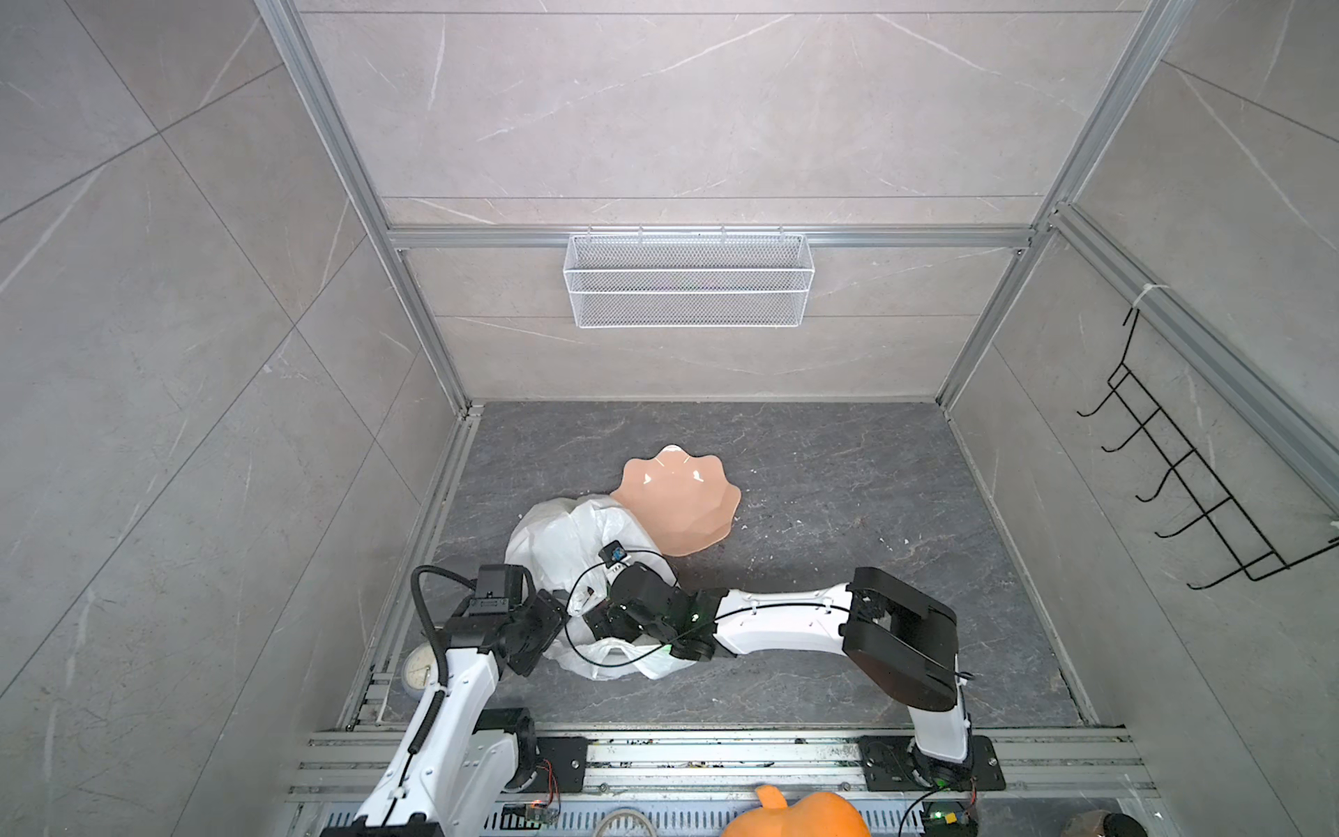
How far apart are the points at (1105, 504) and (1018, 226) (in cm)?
51.7
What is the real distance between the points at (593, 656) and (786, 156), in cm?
82.9
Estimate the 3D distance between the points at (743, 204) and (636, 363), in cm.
42.4
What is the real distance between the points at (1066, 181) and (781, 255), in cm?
47.9
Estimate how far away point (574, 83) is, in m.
0.759
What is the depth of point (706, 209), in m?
0.908
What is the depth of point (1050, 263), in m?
0.931
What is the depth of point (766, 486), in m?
1.077
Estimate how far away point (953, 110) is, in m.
0.793
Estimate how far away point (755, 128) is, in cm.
80.3
